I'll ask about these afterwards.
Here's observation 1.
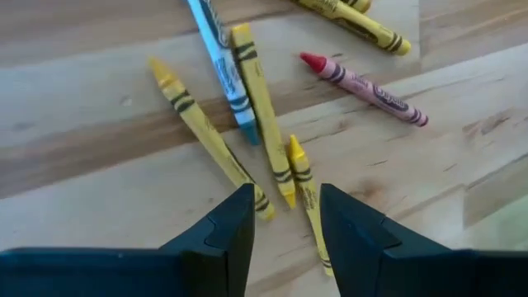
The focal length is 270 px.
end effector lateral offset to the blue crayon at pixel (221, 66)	Left 2.9 centimetres.
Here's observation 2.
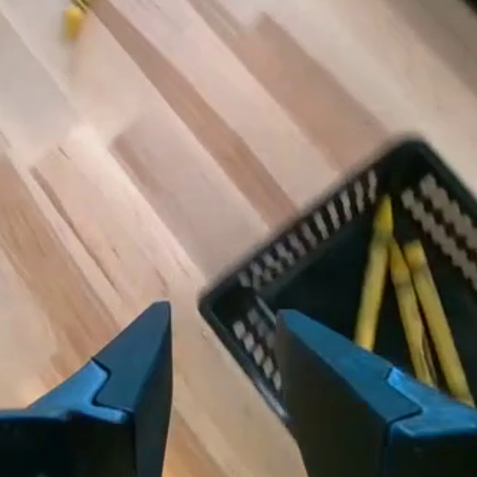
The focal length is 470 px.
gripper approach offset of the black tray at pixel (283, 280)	12.3 centimetres.
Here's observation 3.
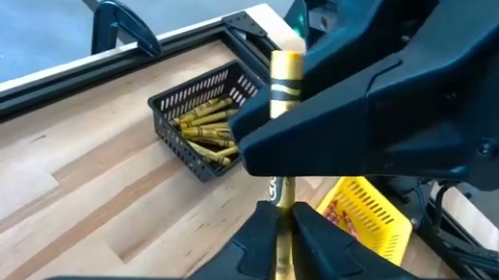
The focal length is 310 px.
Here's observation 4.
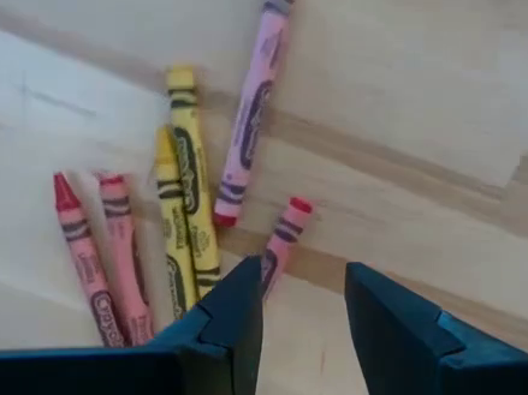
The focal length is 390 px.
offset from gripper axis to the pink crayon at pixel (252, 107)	Left 1.9 centimetres, up 4.2 centimetres.
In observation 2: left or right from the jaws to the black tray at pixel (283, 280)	Right.
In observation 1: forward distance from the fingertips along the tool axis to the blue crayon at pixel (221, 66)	2.0 centimetres.
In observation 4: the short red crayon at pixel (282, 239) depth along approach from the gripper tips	2.8 centimetres.
